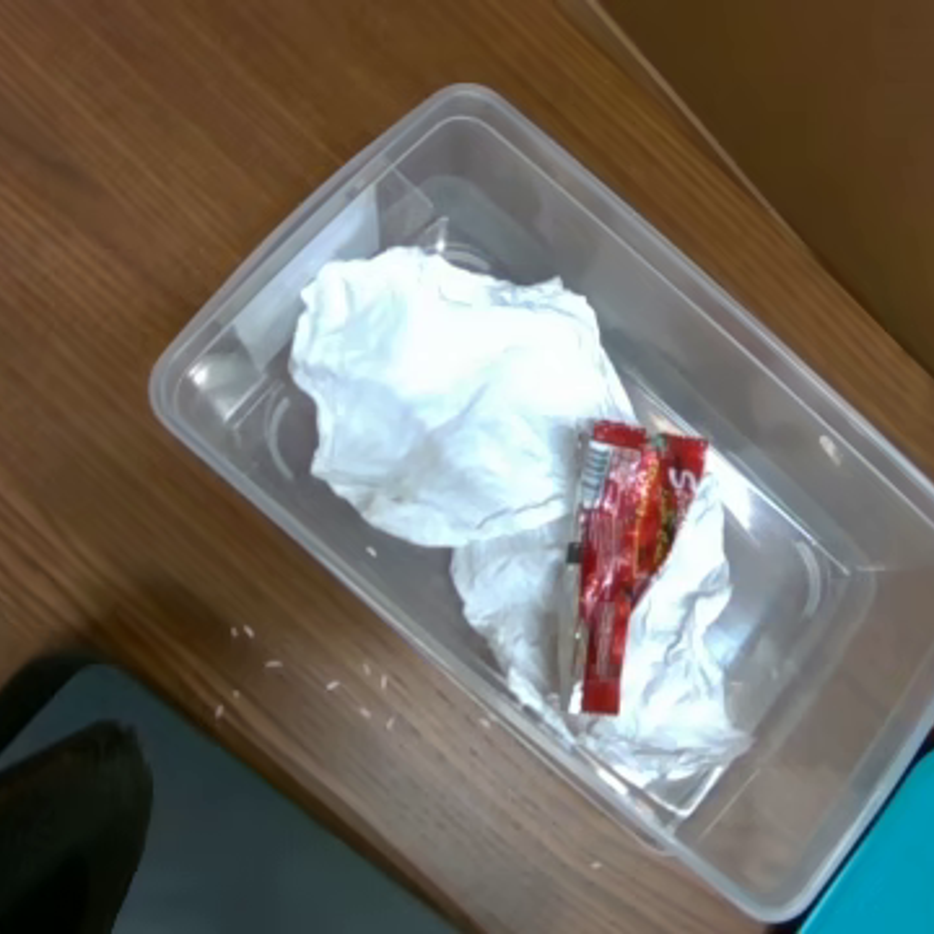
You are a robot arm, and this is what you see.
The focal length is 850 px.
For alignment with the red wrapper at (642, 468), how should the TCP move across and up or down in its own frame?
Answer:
40 mm to the right, then 103 mm down
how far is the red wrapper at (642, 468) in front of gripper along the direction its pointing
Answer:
around 287 mm
